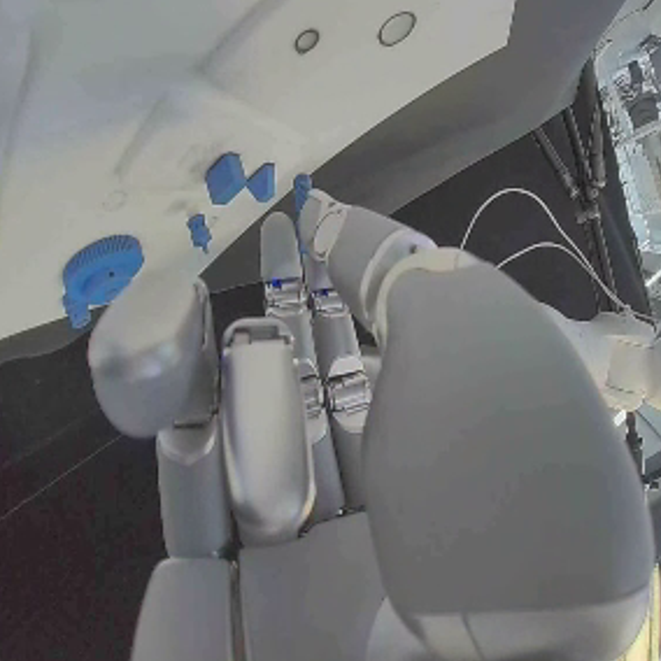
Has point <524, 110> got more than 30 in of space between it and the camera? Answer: No
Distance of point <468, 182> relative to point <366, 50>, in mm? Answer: 540 mm
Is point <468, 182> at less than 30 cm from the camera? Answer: No
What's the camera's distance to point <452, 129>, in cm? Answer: 34.1 cm
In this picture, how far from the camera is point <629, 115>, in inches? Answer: 83.4 in
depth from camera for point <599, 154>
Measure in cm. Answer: 44.2 cm
